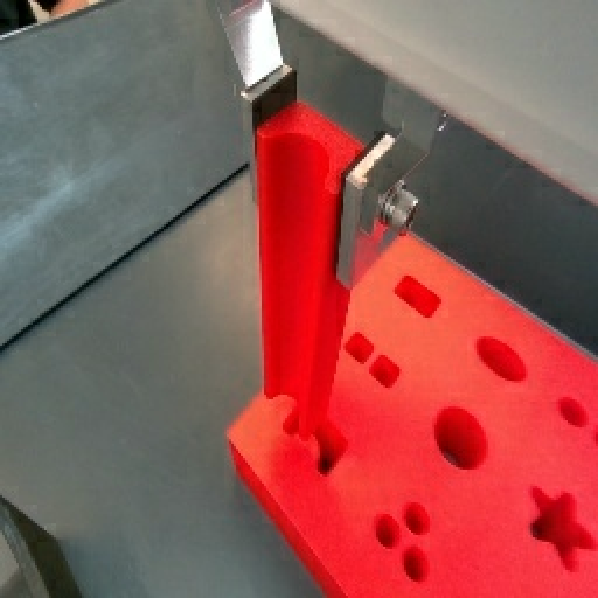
The camera's distance to the point at [251, 384] comes out to 33.0 cm.
The distance from the camera to the point at [442, 484] is 23.3 cm.
A straight line from the point at [183, 272] to the point at [300, 117] would be 30.3 cm long.
From the lens, the point at [300, 117] is about 12.9 cm away.
From the lens, the point at [592, 339] is about 33.5 cm away.
Depth-wise, of the point at [426, 552] and the point at [183, 272], the nearer is the point at [426, 552].
